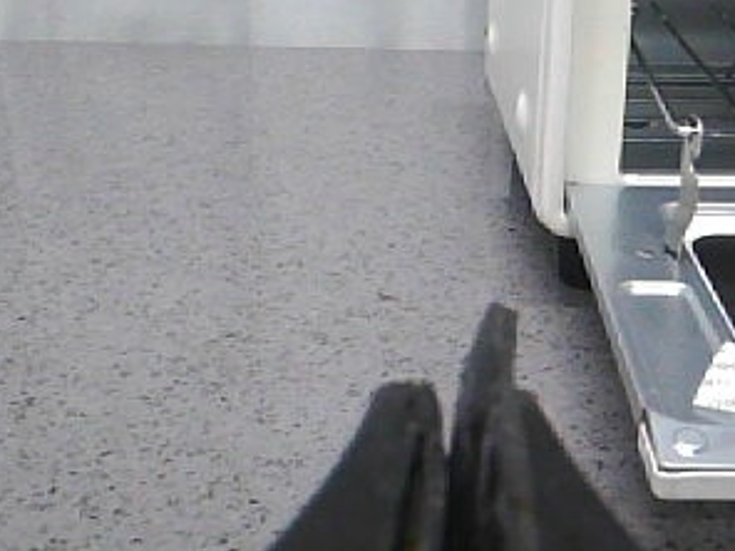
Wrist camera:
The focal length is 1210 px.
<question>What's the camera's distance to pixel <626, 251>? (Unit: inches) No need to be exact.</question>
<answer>13 inches</answer>
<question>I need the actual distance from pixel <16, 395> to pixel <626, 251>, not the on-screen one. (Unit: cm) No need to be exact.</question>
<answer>17 centimeters</answer>
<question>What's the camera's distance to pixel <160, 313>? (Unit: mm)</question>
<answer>398 millimeters</answer>
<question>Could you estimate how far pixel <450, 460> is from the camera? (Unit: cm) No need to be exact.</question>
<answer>12 centimeters</answer>
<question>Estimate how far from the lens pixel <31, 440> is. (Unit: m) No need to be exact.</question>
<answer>0.33 meters</answer>
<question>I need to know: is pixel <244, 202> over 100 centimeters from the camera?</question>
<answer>No</answer>
